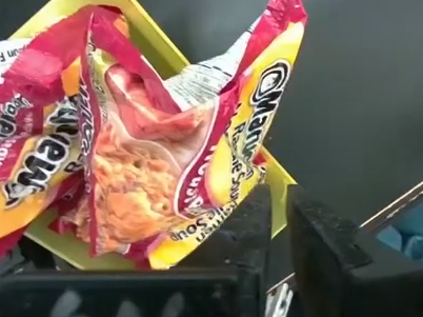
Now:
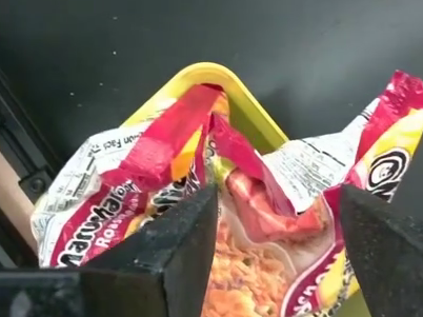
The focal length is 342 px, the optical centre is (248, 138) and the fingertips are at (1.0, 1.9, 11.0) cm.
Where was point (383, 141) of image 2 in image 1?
[267, 54]
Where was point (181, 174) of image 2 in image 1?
[74, 89]
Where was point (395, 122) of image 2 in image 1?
[276, 35]
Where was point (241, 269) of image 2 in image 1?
[133, 172]
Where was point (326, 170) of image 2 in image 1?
[215, 81]
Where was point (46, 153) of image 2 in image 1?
out of view
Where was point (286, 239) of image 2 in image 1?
[166, 138]
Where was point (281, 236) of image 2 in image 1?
[159, 134]
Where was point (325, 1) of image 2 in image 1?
out of view
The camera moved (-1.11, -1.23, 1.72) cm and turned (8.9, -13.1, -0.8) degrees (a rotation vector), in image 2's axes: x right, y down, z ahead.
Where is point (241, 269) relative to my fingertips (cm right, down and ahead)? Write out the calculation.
Same point in image 1: (133, 172)
Lens distortion: small
With the camera's turn undone = (133, 172) rotated by (-8.9, 13.1, 0.8) degrees = (213, 223)
Disparity in y = 223 - 269 = -46 px
Pixels from centre = 223 - 138 = 85 px
Depth = (focal length * move down - pixels from centre * move ahead) / disparity = (342 * (-1.23) - 85 * 1.72) / (-46) = (-420.66 - 146.2) / (-46) = -566.86 / (-46) = 12.3 cm
Right of the camera = (x - centre x) * depth / focal length = (241 - 248) * 12.3 / 342 = -0.3 cm
Down from the camera = (y - centre y) * depth / focal length = (269 - 138) * 12.3 / 342 = 4.7 cm
Offset = (right, down, depth) - fingertips = (-0.3, 4.7, 12.3) - (1.0, 1.9, 11.0) = (-1.3, 2.8, 1.3) cm
Between the fingers? no
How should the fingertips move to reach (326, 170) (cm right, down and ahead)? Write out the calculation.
Same point in image 1: (215, 81)
Lens distortion: small
With the camera's turn undone = (215, 81) rotated by (-8.9, 13.1, 0.8) degrees = (294, 135)
Disparity in y = 135 - 170 = -35 px
Pixels from centre = 135 - 138 = -3 px
Depth = (focal length * move down - pixels from centre * move ahead) / disparity = (342 * (-1.23) - (-3) * 1.72) / (-35) = (-420.66 - (-5.16)) / (-35) = -415.5 / (-35) = 11.9 cm
Right of the camera = (x - centre x) * depth / focal length = (326 - 248) * 11.9 / 342 = 2.7 cm
Down from the camera = (y - centre y) * depth / focal length = (170 - 138) * 11.9 / 342 = 1.1 cm
Offset = (right, down, depth) - fingertips = (2.7, 1.1, 11.9) - (1.0, 1.9, 11.0) = (1.7, -0.8, 0.9) cm
Between the fingers? maybe
